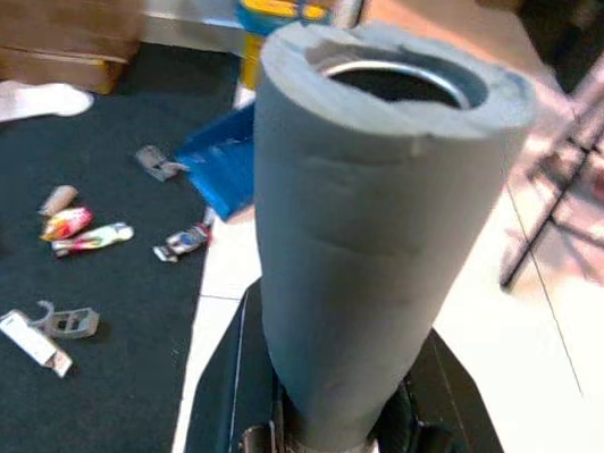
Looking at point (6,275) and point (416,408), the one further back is point (6,275).
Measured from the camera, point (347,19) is fifty-eight inches away.
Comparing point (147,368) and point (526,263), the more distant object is point (526,263).
